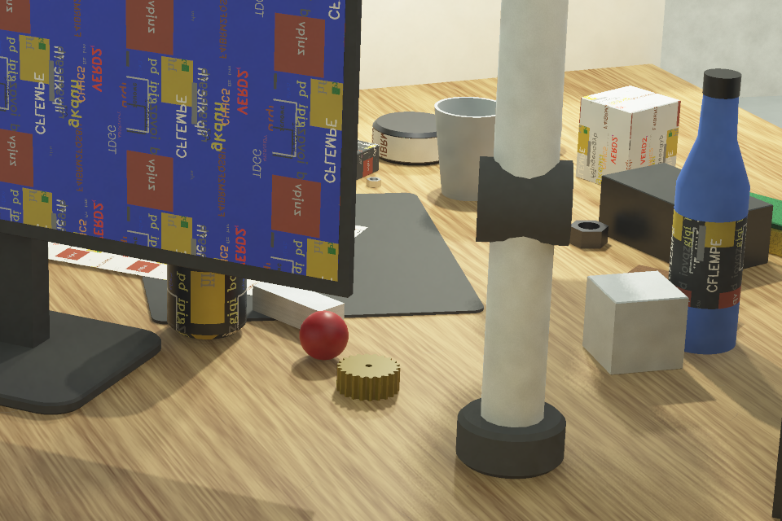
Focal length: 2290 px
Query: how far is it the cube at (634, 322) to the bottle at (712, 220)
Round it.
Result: roughly 11 cm
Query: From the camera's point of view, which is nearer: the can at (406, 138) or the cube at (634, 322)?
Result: the cube
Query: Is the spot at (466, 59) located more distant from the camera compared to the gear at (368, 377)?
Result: yes
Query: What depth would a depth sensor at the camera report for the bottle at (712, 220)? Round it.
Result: roughly 185 cm
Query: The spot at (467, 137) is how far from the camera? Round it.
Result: roughly 221 cm
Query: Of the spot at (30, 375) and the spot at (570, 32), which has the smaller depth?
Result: the spot at (30, 375)
